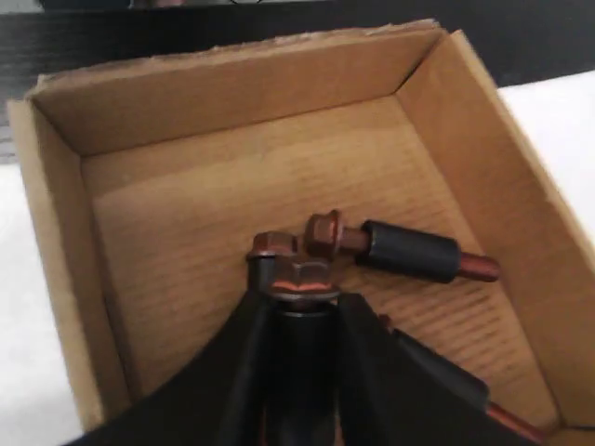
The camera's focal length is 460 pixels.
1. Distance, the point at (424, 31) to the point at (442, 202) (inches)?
That's roughly 2.7 inches.
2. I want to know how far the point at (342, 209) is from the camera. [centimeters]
Somewhere near 18.0 centimeters.
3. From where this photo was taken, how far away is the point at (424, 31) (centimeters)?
Around 17.4 centimeters.
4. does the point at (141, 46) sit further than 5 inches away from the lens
yes
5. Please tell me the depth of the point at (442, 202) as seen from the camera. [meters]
0.193 meters.
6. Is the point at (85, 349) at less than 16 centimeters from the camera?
yes
